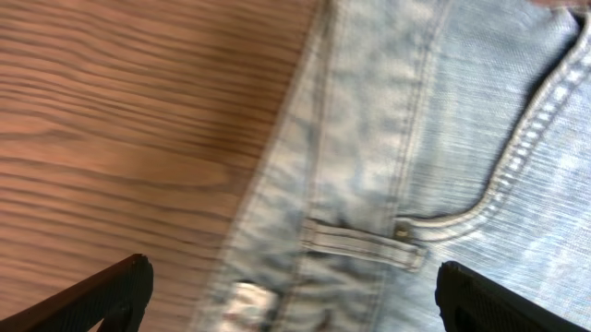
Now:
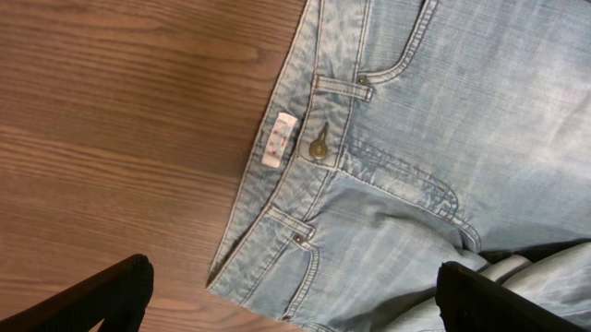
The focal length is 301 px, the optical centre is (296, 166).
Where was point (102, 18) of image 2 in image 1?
out of view
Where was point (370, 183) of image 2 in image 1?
out of view
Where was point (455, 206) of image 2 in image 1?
out of view
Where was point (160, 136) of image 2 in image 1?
hidden
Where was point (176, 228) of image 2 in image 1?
out of view
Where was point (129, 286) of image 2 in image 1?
on the gripper
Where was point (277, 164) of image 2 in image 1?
out of view
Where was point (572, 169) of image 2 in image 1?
out of view
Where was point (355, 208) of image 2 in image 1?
out of view
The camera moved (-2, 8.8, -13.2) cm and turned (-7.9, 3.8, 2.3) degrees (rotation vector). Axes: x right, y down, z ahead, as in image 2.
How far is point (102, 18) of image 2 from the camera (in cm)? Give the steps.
Same point in image 1: out of view, so can't triangulate
Estimated depth ≈ 25.2 cm
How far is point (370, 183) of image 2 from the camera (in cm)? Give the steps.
Same point in image 1: out of view, so can't triangulate
Estimated depth ≈ 30.5 cm
